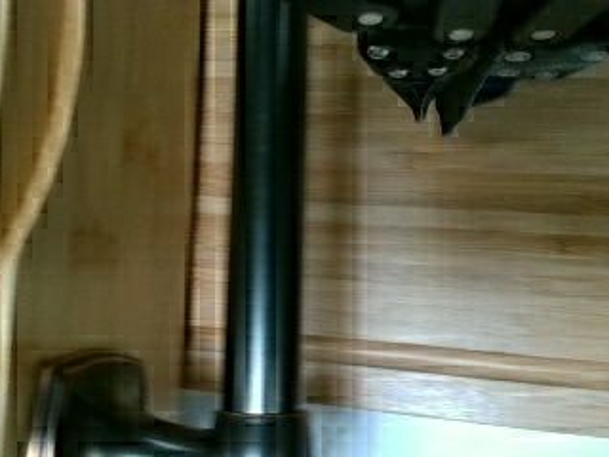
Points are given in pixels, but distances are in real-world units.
[request] How far is it from point <126, 164> over to point <322, 242>?
[reply] 0.079 m
[request] i need the depth for point <356, 90>
[reply] 0.235 m
[request] I'm trying to tell which is farther from the camera, point <322, 242> or point <151, 425>.
[reply] point <322, 242>
